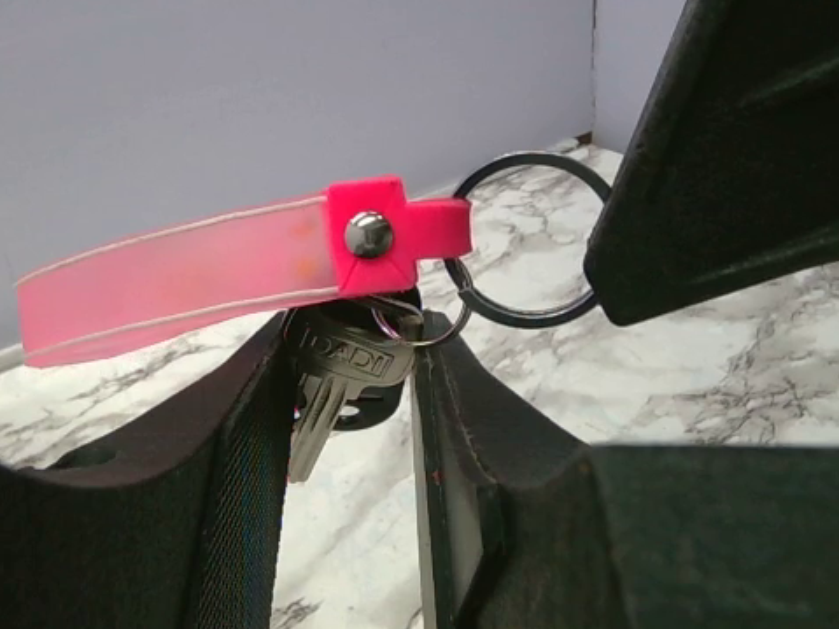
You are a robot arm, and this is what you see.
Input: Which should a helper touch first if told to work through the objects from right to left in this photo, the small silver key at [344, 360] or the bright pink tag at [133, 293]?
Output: the small silver key
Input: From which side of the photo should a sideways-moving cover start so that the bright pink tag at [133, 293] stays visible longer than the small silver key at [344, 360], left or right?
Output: right
